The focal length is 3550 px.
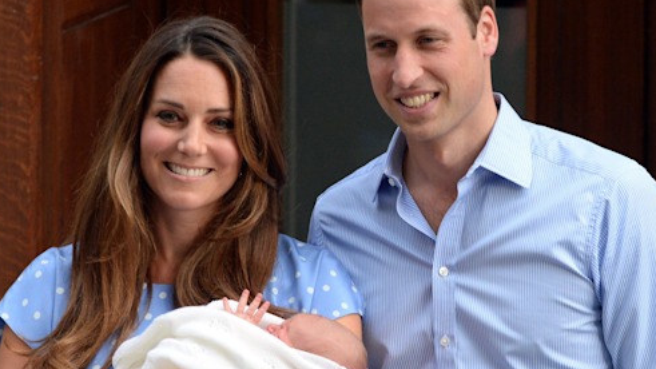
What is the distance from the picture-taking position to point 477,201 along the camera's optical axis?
6311mm

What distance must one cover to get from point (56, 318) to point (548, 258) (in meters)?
0.88

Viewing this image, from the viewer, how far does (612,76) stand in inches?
365

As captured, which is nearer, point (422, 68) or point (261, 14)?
point (422, 68)

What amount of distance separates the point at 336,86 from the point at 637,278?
3.49 m

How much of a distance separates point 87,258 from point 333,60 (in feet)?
10.3

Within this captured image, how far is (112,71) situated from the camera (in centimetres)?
899

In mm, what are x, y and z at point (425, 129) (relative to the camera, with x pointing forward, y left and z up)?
(6194, -170, 97)

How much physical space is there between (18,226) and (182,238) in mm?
1589

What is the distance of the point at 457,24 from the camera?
20.4 feet

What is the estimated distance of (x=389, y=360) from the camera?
6372 mm

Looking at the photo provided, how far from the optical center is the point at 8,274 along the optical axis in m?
8.01

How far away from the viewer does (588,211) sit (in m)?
6.13

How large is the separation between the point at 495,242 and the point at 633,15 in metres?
3.07

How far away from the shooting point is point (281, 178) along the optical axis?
6.45 metres

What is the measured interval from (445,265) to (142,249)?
553mm

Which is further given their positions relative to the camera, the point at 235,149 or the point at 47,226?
the point at 47,226

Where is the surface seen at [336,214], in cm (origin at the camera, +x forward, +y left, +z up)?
(670, -2, -6)

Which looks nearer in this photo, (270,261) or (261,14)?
(270,261)

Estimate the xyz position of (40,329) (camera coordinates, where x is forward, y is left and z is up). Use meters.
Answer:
(6.25, 0.51, -0.26)

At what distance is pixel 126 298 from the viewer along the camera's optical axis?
6.25 metres
